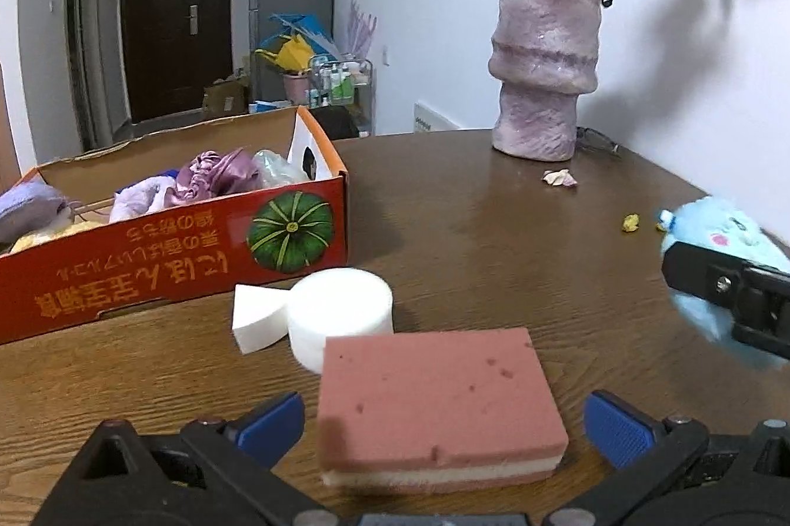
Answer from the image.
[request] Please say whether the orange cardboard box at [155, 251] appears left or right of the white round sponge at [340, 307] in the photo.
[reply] left
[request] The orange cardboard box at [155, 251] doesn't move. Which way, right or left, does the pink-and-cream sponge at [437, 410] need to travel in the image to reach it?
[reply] left
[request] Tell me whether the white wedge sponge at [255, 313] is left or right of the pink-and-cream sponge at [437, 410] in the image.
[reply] left
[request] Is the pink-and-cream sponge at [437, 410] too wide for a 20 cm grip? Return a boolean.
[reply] false
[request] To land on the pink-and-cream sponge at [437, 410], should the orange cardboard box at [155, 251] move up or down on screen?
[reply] down
